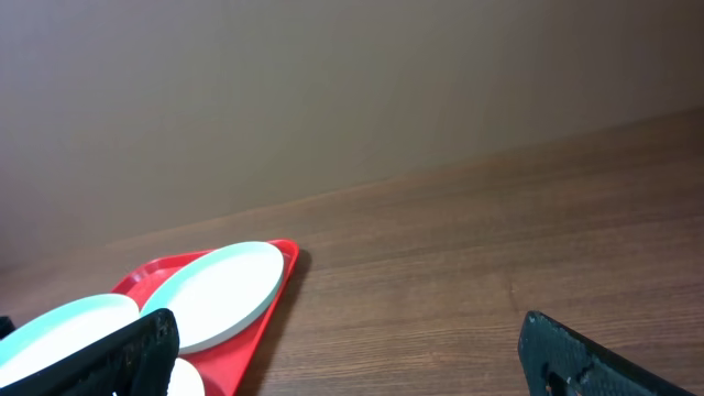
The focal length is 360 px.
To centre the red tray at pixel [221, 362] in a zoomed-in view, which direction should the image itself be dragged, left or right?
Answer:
right
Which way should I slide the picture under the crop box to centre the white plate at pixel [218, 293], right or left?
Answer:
right
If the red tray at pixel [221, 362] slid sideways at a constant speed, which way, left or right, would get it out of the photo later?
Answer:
right
